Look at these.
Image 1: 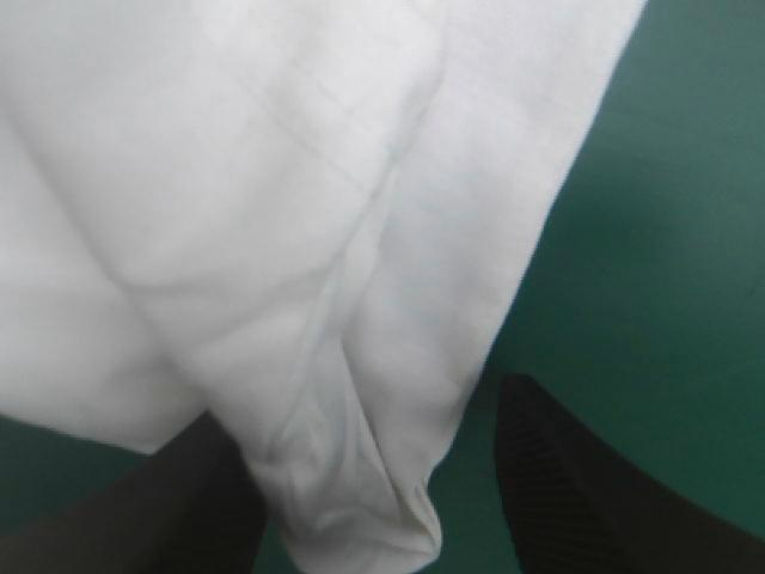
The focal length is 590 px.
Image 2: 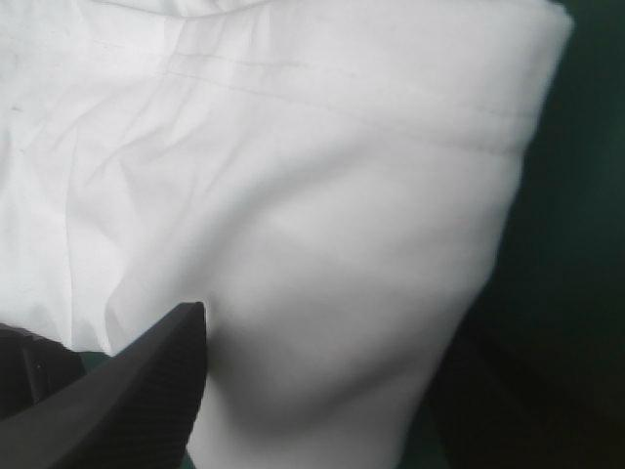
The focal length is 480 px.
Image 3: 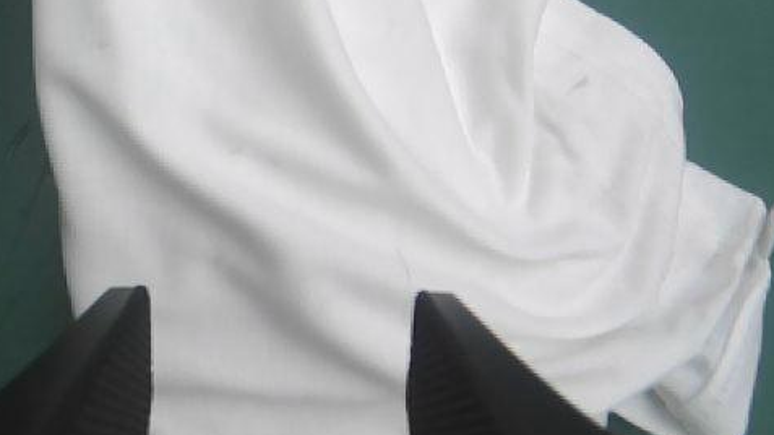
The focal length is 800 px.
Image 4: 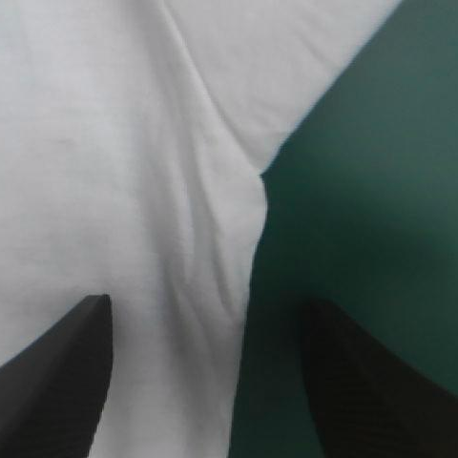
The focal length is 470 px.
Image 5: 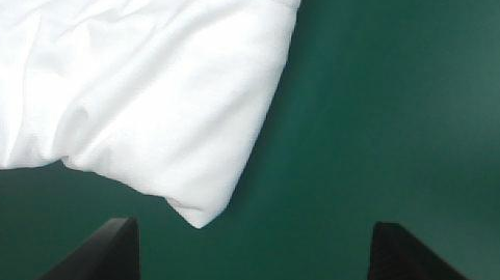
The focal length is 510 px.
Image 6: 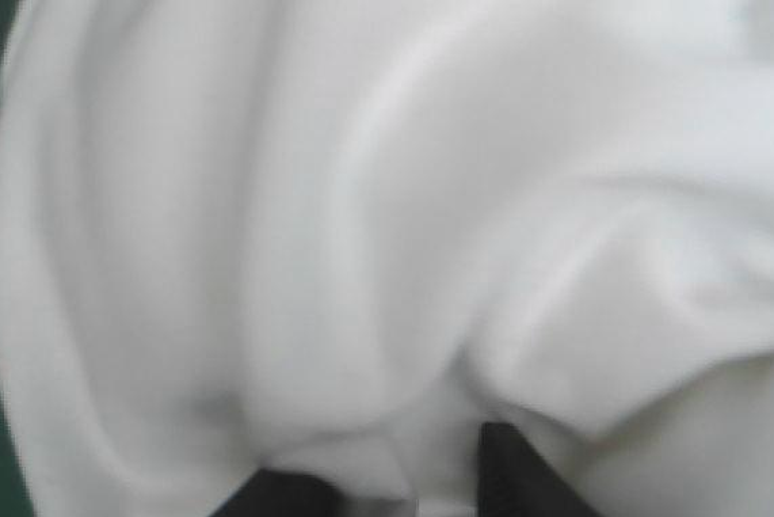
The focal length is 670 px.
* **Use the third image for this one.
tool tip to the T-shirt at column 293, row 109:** 6 in
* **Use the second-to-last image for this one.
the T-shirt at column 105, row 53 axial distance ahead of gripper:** 6 in
